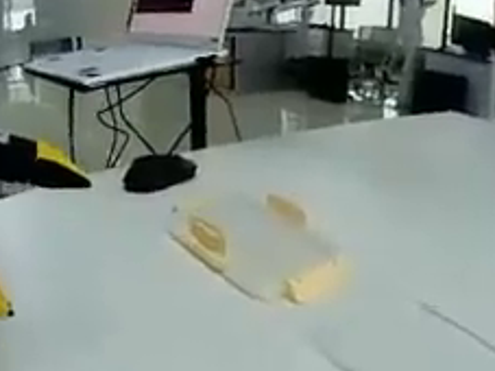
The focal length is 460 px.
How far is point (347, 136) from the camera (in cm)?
85.0
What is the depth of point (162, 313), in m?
0.357
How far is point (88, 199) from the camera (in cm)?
54.9
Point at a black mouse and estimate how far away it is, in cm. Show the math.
Position in the image: (151, 171)
Edge pixels: (127, 174), (195, 174)
Apparent size = 195 - 127 = 68 px
Physical size ≈ 9.1 cm
Distance = focal length * physical size / apparent size = 460 * 9.1 / 68 = 61.6 cm
